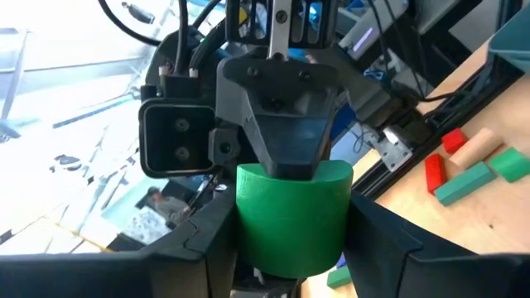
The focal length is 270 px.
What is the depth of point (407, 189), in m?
0.460
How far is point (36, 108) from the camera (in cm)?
308.0
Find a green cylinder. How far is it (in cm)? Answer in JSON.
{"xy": [293, 211], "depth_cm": 7.5}
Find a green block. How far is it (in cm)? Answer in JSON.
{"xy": [479, 175], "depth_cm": 34.3}
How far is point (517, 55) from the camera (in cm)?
34.9
